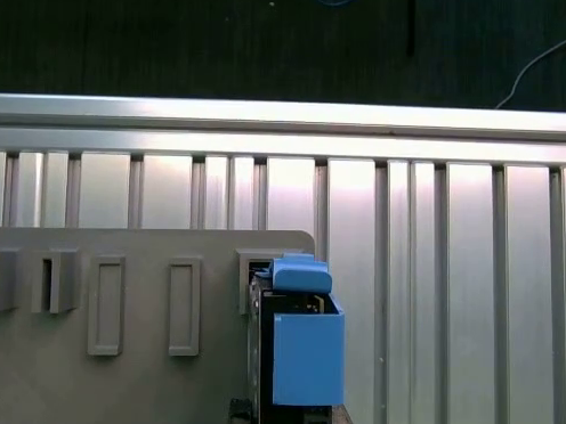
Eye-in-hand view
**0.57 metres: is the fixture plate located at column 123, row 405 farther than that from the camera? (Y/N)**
N.

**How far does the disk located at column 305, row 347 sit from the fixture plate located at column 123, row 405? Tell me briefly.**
That's roughly 0.188 metres.

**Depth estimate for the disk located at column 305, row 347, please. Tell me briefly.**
Somewhere near 0.126 metres.

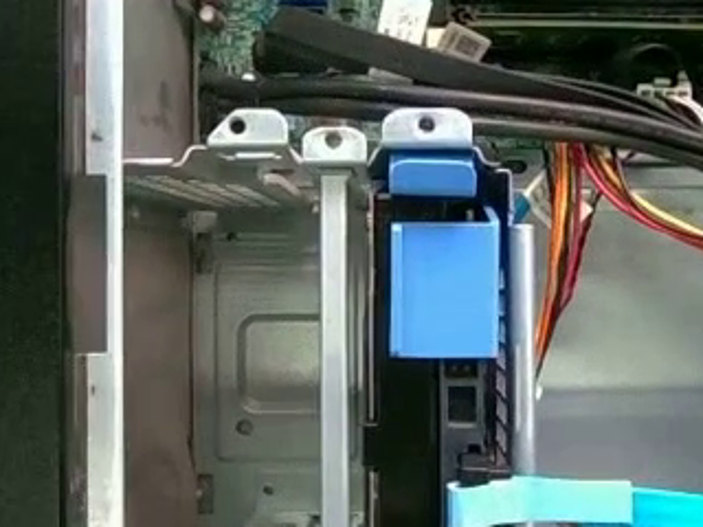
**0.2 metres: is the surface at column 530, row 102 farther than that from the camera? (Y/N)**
Y.

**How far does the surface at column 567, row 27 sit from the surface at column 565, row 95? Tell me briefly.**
That's roughly 0.041 metres.

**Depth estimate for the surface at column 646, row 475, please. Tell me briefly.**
Somewhere near 0.318 metres.

